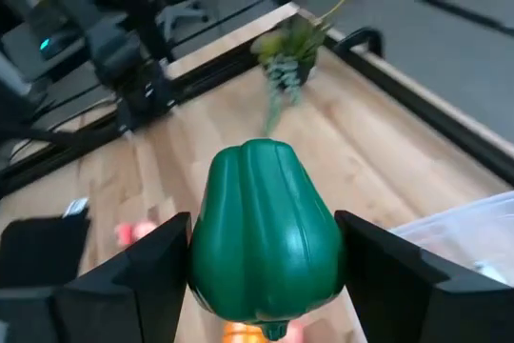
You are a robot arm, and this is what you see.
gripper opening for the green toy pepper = 4.4 cm
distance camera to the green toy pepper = 8.0 cm
